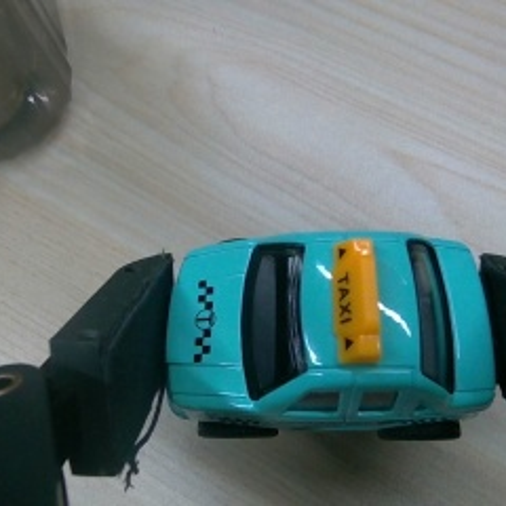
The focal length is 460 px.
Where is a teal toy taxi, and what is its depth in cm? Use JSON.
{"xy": [327, 338], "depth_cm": 6.7}
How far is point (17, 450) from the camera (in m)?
0.05
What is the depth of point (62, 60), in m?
0.16
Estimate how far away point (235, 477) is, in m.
0.12
